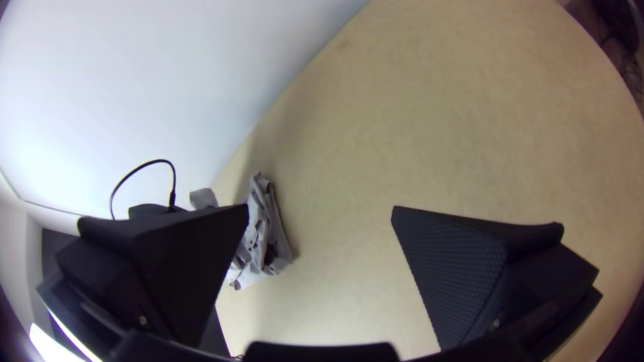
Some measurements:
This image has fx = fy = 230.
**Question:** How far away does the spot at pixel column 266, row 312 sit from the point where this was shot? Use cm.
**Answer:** The spot at pixel column 266, row 312 sits about 44.3 cm away.

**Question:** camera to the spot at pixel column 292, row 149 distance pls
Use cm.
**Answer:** I'd say 45.2 cm.

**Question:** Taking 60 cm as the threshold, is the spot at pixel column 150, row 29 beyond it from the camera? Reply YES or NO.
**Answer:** NO.

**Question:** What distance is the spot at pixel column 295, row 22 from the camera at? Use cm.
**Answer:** 40.2 cm or so.

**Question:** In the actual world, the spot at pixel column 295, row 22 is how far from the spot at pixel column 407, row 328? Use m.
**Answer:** Approximately 0.546 m.

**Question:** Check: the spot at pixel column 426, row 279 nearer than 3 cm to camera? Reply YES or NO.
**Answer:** NO.

